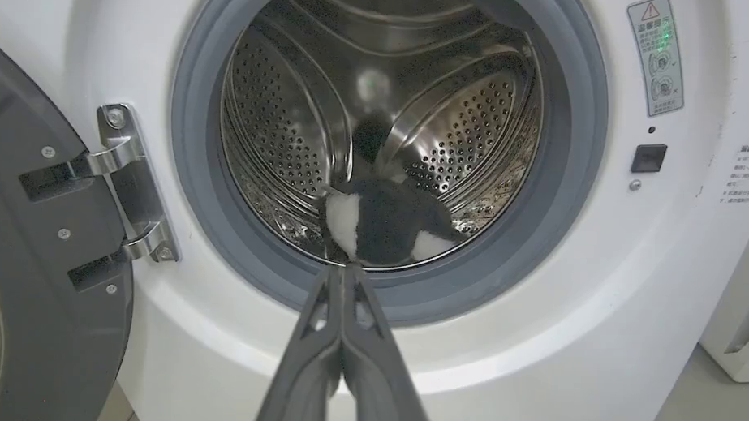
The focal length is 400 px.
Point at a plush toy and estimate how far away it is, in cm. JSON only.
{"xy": [385, 224], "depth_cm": 44.4}
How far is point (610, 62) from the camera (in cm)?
27.1
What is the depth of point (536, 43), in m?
0.280
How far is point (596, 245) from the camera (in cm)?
34.8
